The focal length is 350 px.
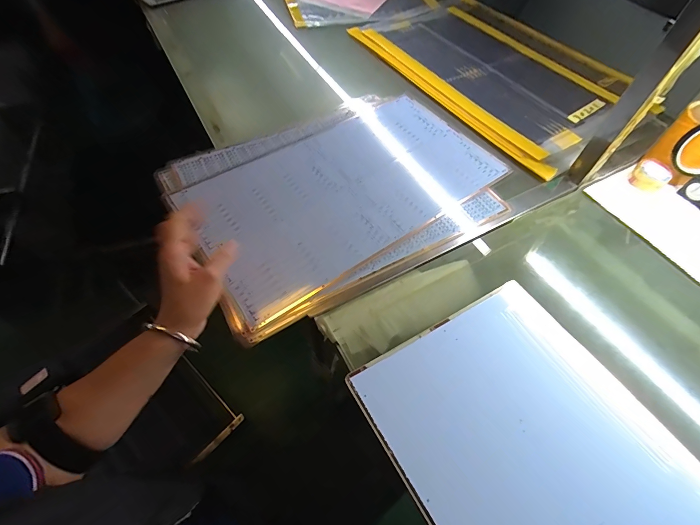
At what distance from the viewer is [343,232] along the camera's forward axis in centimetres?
49.4

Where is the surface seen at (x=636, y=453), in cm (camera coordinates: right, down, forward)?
(29.0, 19.4, 35.2)

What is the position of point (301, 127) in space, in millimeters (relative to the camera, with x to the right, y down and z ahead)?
(-87, -242, 624)

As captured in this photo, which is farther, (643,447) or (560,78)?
(560,78)

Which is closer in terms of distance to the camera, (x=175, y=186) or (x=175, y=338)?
(x=175, y=338)

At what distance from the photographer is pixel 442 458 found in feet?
1.200

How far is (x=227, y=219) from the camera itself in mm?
507

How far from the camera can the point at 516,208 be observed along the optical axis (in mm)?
540

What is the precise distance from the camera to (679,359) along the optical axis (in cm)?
41.5

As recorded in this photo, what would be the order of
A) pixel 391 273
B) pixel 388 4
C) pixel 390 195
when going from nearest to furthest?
pixel 391 273, pixel 390 195, pixel 388 4

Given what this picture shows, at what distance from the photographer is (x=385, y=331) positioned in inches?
16.81

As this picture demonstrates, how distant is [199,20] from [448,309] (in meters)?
1.112

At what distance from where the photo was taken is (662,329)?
0.436 metres

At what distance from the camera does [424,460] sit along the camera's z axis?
1.205 feet

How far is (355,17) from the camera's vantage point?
34.96 inches

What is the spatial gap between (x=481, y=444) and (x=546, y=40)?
3.152 feet

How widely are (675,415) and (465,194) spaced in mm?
369

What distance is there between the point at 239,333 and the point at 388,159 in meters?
0.375

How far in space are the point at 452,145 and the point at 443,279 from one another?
276 mm

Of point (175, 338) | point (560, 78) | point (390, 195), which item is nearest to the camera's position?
point (175, 338)

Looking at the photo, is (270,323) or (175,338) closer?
(175,338)

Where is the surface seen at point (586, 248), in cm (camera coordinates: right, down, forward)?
(34.5, -2.0, 50.7)

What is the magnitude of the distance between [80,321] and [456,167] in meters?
1.674
